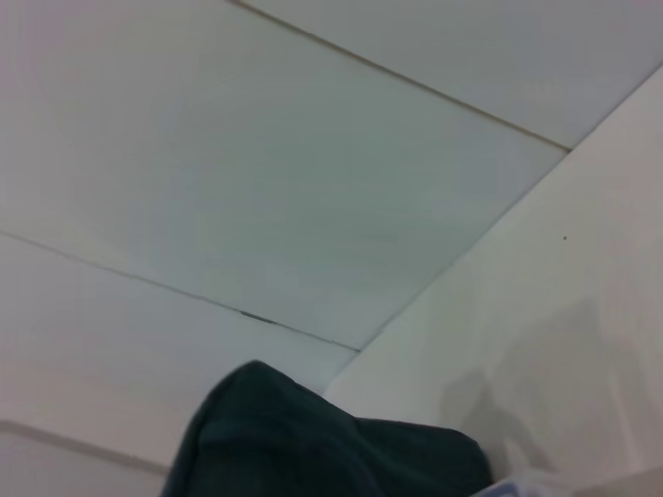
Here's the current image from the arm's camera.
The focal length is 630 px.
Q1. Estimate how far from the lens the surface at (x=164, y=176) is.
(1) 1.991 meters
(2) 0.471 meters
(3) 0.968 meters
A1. 2

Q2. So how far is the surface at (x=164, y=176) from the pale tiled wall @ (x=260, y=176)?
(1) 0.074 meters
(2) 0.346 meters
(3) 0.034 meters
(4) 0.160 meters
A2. 1

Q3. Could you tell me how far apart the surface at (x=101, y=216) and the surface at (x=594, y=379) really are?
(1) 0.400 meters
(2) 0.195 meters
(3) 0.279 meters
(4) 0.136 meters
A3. 1

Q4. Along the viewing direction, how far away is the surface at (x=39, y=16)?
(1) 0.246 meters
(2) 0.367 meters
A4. 2

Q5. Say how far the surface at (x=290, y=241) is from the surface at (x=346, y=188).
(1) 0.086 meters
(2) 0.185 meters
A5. 1

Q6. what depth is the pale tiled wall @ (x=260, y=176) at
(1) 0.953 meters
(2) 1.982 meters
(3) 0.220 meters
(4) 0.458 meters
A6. 4

